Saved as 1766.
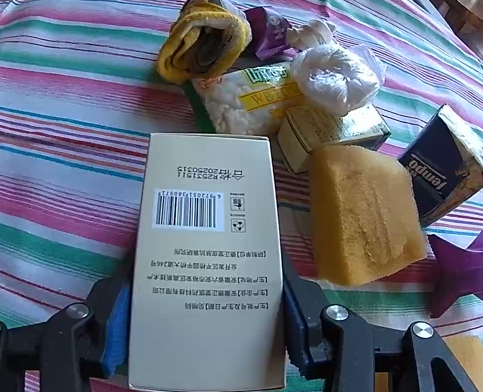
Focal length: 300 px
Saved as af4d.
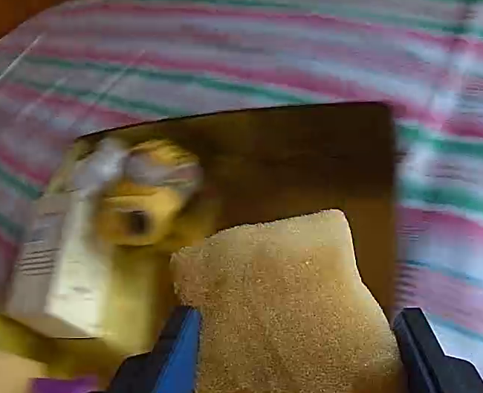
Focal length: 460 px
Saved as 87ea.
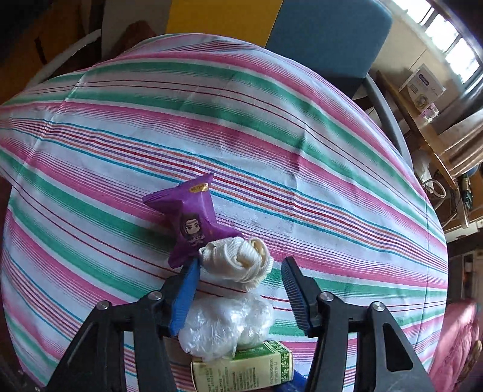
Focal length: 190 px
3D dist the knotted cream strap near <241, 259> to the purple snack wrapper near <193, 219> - 3.8 centimetres
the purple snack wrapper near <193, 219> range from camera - 11.4 centimetres
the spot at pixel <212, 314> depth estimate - 10.6 centimetres
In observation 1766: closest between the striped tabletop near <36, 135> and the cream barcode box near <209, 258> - the cream barcode box
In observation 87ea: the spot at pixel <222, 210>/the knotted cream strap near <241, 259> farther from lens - the spot at pixel <222, 210>
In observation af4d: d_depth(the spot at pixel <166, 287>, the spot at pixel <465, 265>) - 7.2 centimetres
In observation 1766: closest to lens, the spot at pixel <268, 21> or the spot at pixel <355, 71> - the spot at pixel <355, 71>
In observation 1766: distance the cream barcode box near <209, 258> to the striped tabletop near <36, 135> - 14.0 centimetres
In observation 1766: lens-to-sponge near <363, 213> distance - 14.1 centimetres
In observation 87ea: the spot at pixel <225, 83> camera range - 15.6 centimetres
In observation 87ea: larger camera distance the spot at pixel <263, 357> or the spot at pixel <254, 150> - the spot at pixel <254, 150>
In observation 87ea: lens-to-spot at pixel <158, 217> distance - 14.1 centimetres
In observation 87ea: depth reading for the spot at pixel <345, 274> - 16.0 centimetres
